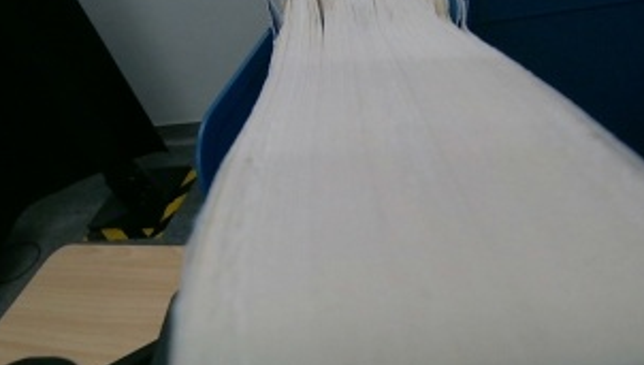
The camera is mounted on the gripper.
what depth is pixel x=169, y=156 at
(in cm)
=> 180 cm
Pick the nearer of pixel x=250, y=37 and pixel x=572, y=13.
=> pixel x=572, y=13
Determine whether pixel x=578, y=50 is positioned at a distance of less than 7 cm from the camera.
=> no
Less than 100 cm from the camera: is that where pixel x=152, y=150 is?
=> no
Can you tell how far pixel x=54, y=169 is from the camera? (in cm)
=> 159 cm
If I drew a straight line from pixel x=169, y=156 to pixel x=54, y=169, how long would it be? (in cm)
=> 39 cm
Range to pixel x=114, y=182? (in cm)
=> 157 cm
